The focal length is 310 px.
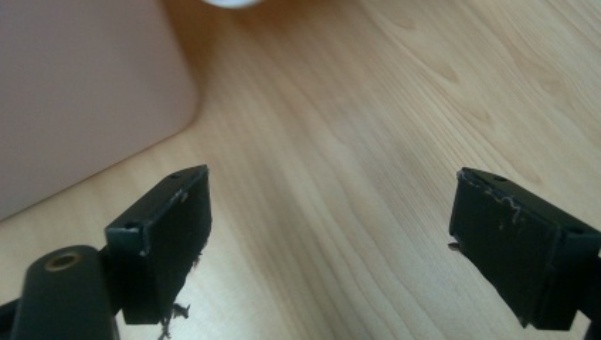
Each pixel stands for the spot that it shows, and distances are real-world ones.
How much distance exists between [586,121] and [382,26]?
0.494ft

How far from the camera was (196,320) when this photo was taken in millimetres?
156

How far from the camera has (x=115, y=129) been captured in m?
0.14

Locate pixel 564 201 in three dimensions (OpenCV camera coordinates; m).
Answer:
(0.164, 0.019, 0.188)

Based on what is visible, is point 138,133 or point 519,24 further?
point 519,24

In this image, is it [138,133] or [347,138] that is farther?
[347,138]

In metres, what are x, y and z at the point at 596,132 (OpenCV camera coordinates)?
(0.197, -0.025, 0.203)

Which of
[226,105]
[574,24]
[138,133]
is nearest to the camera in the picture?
[138,133]

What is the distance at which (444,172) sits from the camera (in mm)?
188

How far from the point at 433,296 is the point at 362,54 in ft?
0.51

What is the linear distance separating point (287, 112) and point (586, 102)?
0.20m

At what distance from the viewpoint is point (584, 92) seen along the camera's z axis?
21.0 centimetres

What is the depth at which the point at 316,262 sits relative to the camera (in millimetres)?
168

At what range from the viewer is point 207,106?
0.19 meters

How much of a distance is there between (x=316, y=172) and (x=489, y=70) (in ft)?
0.47

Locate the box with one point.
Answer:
(85, 91)

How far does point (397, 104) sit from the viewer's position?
197 millimetres

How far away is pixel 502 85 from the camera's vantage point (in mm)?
207
